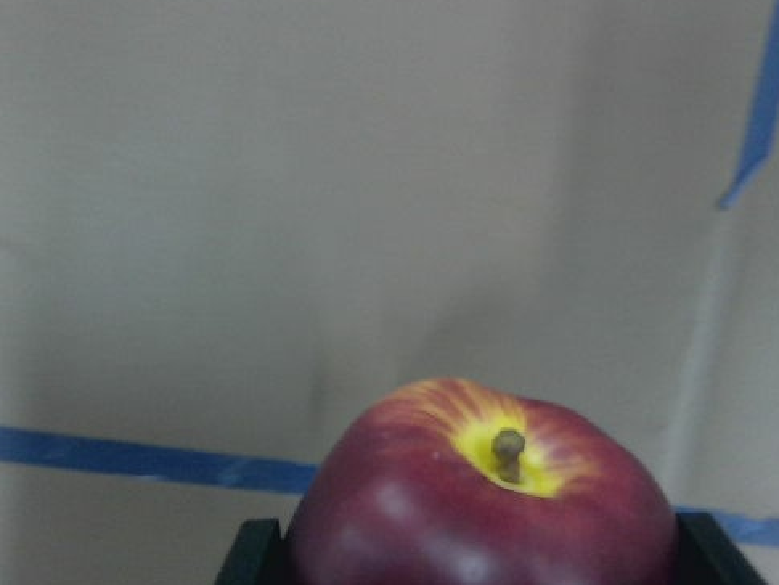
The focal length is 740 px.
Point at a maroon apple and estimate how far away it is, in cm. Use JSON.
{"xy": [473, 521], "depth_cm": 11.9}
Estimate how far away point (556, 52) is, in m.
0.217
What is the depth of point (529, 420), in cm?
14.4
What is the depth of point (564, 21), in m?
0.217
